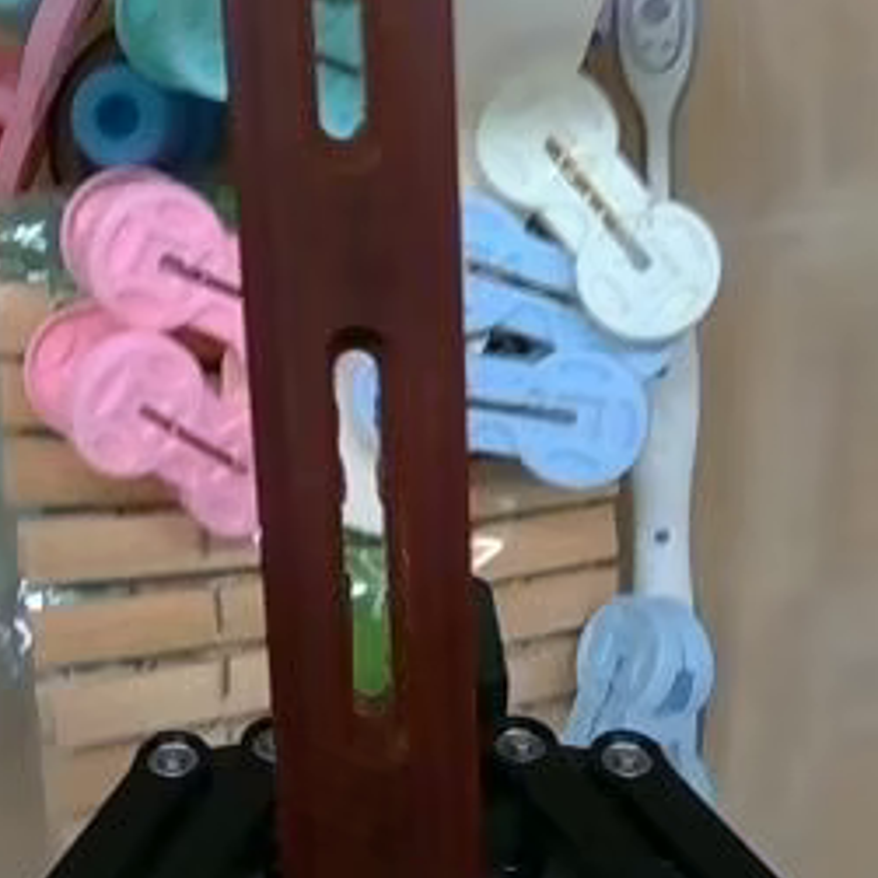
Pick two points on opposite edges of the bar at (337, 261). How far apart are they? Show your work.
True span ≈ 2.0 cm
Endpoints: (247, 265), (457, 256)
Span in the image = √((457 − 247)² + (265 − 256)²) = 210 px
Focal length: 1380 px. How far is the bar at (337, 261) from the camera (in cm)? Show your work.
Depth = focal length × true span ÷ span in the image = 1380 × 2.0 ÷ 210 = 13.1 cm
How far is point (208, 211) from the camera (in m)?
0.243
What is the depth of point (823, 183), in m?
0.297
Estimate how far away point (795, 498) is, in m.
0.314
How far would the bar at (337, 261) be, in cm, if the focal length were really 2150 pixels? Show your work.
Depth = focal length × true span ÷ span in the image = 2150 × 2.0 ÷ 210 = 20.5 cm
